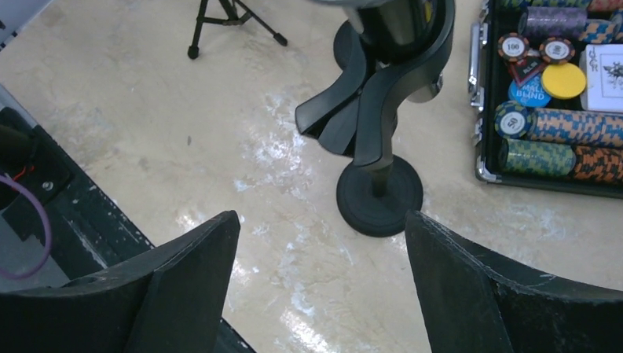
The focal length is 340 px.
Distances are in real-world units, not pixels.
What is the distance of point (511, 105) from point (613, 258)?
8.15 inches

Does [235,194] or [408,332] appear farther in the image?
[235,194]

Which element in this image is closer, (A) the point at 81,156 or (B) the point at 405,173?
(B) the point at 405,173

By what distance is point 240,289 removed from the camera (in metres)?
0.442

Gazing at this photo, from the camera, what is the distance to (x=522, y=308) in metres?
0.060

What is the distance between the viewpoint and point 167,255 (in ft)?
0.317

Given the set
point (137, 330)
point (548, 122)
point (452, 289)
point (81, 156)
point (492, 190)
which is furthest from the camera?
point (81, 156)

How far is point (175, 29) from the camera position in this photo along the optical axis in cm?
58.0

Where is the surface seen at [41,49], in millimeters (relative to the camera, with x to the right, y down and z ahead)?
(-488, -230, 627)

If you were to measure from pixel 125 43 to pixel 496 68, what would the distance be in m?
0.586

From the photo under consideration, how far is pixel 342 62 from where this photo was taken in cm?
49.4

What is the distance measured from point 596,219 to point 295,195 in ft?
1.194

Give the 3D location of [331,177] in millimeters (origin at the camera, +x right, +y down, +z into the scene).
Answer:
(27, 1, 459)

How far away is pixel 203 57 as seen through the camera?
0.552 m

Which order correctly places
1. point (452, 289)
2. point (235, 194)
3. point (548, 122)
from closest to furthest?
point (452, 289)
point (548, 122)
point (235, 194)

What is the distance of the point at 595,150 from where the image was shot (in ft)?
1.192

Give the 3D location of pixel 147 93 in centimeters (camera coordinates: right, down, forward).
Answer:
(-26.4, -13.3, 55.5)

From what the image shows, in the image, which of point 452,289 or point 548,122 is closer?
point 452,289

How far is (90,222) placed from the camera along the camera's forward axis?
0.505 m

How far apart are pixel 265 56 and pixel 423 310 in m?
0.487

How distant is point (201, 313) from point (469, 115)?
436 mm

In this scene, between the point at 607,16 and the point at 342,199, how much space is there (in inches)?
16.44

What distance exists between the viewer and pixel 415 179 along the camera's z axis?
1.394ft
